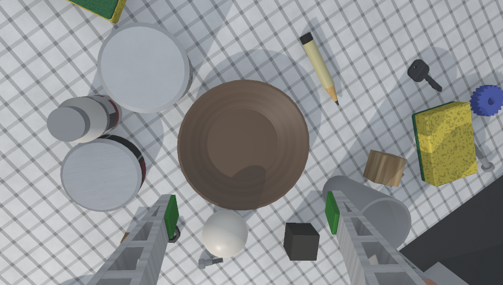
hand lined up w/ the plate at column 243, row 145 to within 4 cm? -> No
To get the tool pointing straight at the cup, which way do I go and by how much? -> Right 15.5 cm, down 16.0 cm
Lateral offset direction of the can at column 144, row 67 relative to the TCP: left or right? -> Left
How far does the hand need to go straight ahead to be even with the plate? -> 21.6 cm
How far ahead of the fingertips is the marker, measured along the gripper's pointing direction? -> 25.1 cm
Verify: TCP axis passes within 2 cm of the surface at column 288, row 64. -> No
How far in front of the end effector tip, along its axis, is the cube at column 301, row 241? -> 15.6 cm
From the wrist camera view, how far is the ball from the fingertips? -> 21.6 cm
